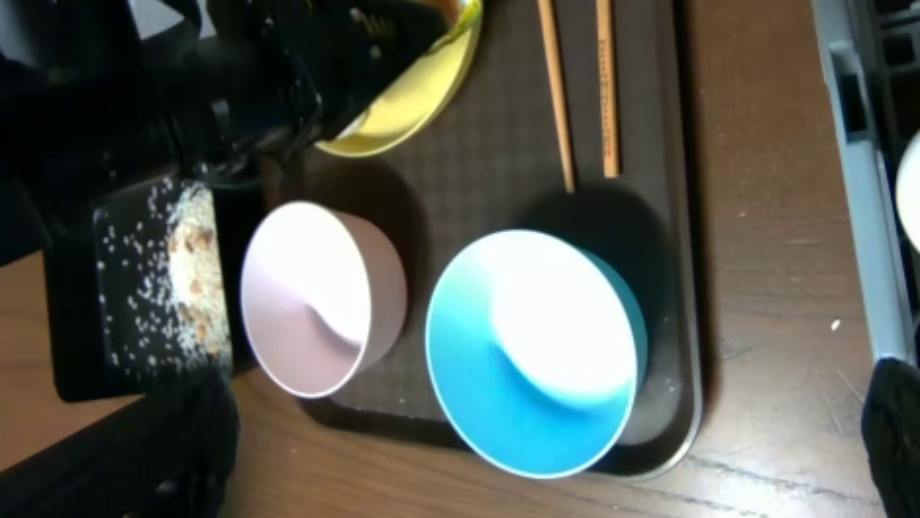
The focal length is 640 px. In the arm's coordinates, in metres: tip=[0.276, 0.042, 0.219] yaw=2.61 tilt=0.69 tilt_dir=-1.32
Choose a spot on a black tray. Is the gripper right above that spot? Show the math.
Black tray: at (467, 185)
Where the gripper would land: (791, 280)
Offset right in the picture: about -0.182 m
Offset up in the picture: about 0.046 m
Picture right, in the arm's axes = (cos(yaw), sin(yaw)) = (cos(2.61), sin(2.61)) = (-0.862, 0.507)
Picture up, in the arm's axes = (-sin(yaw), cos(yaw)) = (-0.507, -0.862)
Move = offset right * picture right + offset up * picture up = -0.182 * (-0.862, 0.507) + 0.046 * (-0.507, -0.862) = (0.134, -0.132) m
Target = tip + move = (0.276, 0.042) + (0.134, -0.132) = (0.410, -0.090) m
Length of the move = sqrt(0.134^2 + (-0.132)^2) = 0.188 m
Lined up (within 0.02 m)? 0.188 >= 0.02, so no
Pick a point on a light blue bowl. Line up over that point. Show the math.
Light blue bowl: at (536, 336)
Where the gripper would land: (791, 280)
Offset right in the picture: about -0.133 m
Offset up in the picture: about -0.039 m
Picture right, in the arm's axes = (cos(yaw), sin(yaw)) = (cos(2.61), sin(2.61)) = (-0.862, 0.507)
Picture up, in the arm's axes = (-sin(yaw), cos(yaw)) = (-0.507, -0.862)
Move = offset right * picture right + offset up * picture up = -0.133 * (-0.862, 0.507) + (-0.039) * (-0.507, -0.862) = (0.134, -0.034) m
Target = tip + move = (0.276, 0.042) + (0.134, -0.034) = (0.410, 0.008) m
Length of the move = sqrt(0.134^2 + (-0.034)^2) = 0.138 m
Lined up before moving (within 0.02 m)? 0.138 >= 0.02, so no
